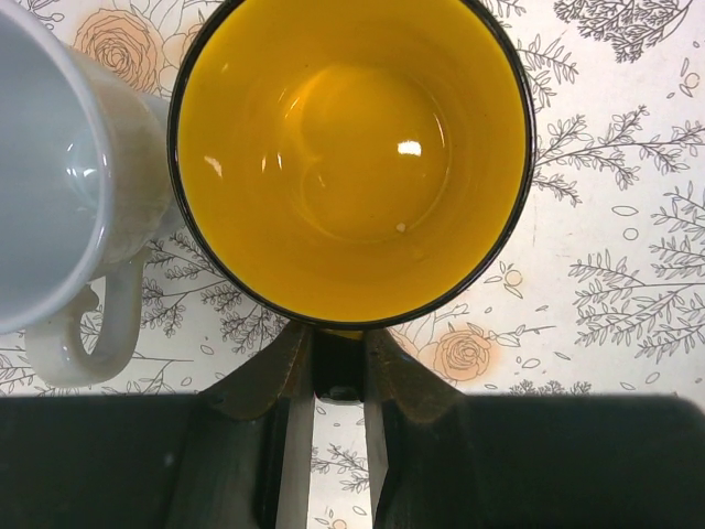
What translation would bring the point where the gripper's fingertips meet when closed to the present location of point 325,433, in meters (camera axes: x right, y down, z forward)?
(-0.008, 0.066, 0.069)

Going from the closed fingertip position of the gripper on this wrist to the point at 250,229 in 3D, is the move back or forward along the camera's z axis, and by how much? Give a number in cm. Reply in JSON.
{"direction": "back", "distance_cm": 2.3}

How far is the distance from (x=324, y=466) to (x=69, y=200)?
17.3 centimetres

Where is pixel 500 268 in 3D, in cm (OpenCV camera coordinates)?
(7.2, 0.0, 19.8)

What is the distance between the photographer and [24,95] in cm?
13.6

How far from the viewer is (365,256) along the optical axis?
144 millimetres

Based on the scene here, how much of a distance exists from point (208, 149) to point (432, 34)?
6.6 cm

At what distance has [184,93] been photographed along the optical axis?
100mm

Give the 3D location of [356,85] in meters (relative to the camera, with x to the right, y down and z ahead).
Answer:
(0.005, -0.066, 0.156)

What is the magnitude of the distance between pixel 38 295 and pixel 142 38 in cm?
12.6

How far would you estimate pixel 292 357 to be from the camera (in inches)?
3.86

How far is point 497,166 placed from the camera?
115mm

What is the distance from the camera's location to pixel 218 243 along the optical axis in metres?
0.110

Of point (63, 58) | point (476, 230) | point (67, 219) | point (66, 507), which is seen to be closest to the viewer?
point (66, 507)

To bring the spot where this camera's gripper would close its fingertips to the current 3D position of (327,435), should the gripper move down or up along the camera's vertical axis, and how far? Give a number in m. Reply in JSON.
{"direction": "down", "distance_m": 0.067}

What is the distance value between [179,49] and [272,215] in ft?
0.324

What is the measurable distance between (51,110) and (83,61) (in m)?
0.068

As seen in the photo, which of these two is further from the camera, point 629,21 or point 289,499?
point 629,21

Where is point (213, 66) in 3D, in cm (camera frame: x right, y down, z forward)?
(-3.2, -4.9, 10.5)

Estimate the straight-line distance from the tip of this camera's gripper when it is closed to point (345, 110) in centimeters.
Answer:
7.8

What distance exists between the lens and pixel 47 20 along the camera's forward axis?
0.598 ft

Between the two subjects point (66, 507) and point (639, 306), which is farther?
point (639, 306)

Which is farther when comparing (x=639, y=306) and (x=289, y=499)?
(x=639, y=306)

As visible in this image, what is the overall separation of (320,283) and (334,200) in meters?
0.047

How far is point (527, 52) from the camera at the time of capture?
0.587 ft

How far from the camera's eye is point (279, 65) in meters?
0.128

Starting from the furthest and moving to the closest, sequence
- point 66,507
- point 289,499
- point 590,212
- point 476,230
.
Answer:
point 590,212 > point 476,230 > point 289,499 > point 66,507
